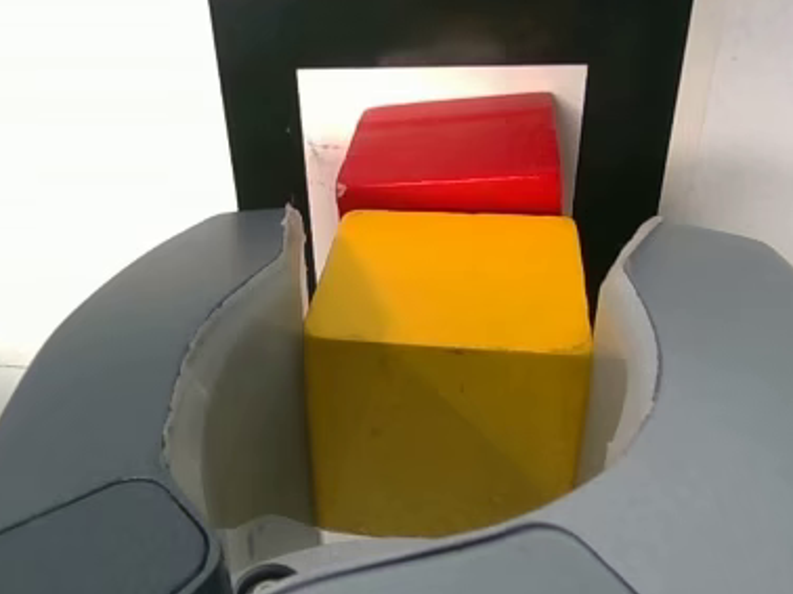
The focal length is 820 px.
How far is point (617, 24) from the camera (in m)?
0.16
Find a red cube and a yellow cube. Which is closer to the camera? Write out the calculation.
Red cube: at (456, 158), depth ≈ 15.2 cm
Yellow cube: at (445, 366), depth ≈ 11.2 cm
Comparison: 11.2 < 15.2
Answer: yellow cube
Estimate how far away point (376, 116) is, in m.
0.18
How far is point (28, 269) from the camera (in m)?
0.23
